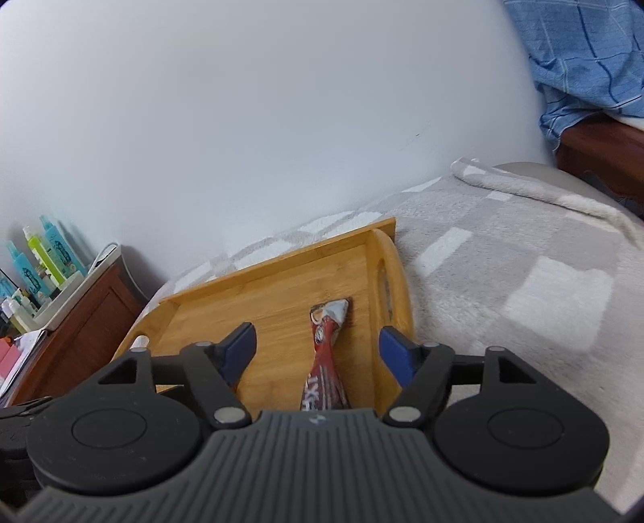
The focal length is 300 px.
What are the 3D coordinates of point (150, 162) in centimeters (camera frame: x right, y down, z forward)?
(-34.5, -19.2, 52.7)

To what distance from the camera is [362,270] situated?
30.8cm

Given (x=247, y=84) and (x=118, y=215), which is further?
(x=118, y=215)

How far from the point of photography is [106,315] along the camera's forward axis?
516 mm

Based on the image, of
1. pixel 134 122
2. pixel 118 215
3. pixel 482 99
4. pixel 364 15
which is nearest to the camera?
pixel 364 15

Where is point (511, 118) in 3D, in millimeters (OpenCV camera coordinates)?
(358, -256, 432)

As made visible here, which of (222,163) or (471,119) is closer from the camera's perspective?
(471,119)

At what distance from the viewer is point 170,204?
22.75 inches

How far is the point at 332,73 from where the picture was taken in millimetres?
430

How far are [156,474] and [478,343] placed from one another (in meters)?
0.207

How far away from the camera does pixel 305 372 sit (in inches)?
8.81

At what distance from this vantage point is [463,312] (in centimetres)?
21.5

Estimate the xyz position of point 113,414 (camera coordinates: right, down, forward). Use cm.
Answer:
(-4.5, 3.5, 4.7)

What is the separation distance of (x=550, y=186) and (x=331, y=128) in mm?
357

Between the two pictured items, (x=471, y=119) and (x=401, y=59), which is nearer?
(x=401, y=59)

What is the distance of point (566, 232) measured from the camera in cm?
22.7

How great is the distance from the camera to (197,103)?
0.464 m

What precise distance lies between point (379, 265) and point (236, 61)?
0.422 m

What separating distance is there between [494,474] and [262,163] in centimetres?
54.6

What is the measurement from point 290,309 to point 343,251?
0.097m

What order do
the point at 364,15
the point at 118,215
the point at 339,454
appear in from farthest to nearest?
the point at 118,215, the point at 364,15, the point at 339,454

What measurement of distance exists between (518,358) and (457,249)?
0.227 metres

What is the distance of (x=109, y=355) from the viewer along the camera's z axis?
0.488 metres
